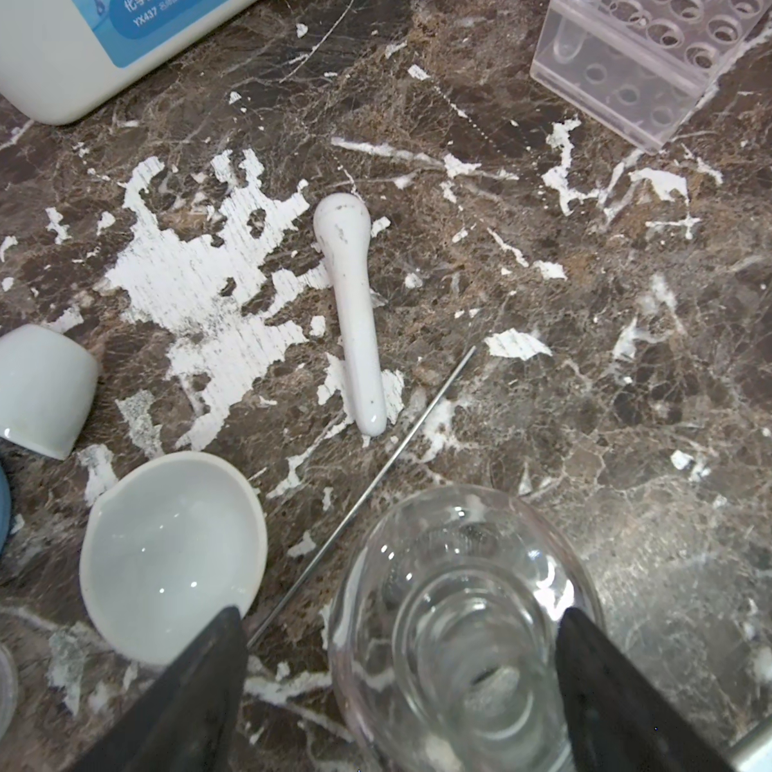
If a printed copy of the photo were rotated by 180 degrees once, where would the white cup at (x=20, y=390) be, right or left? right
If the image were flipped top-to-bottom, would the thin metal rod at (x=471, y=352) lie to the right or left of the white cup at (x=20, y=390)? right
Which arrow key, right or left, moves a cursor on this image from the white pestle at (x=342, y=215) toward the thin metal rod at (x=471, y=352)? right
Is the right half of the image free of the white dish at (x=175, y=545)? yes
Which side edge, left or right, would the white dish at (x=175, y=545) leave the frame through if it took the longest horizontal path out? right
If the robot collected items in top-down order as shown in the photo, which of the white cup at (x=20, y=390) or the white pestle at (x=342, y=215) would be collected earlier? the white pestle
